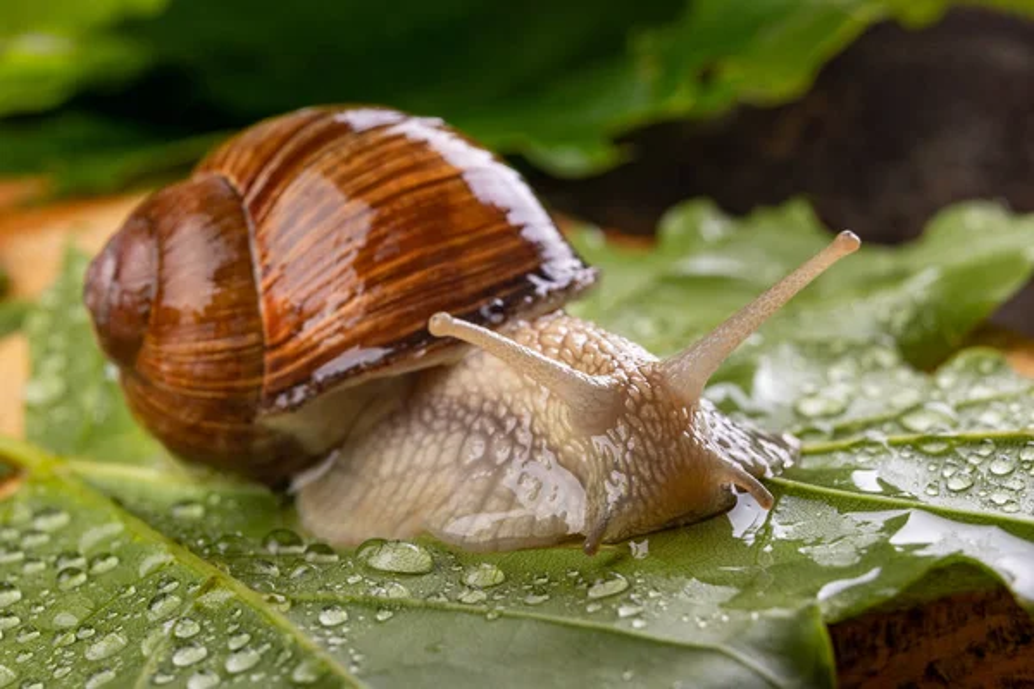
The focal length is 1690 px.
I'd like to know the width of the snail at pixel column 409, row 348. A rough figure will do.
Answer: Maybe 3 cm.
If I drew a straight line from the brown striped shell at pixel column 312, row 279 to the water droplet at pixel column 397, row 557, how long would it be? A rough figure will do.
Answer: I get 2 cm.
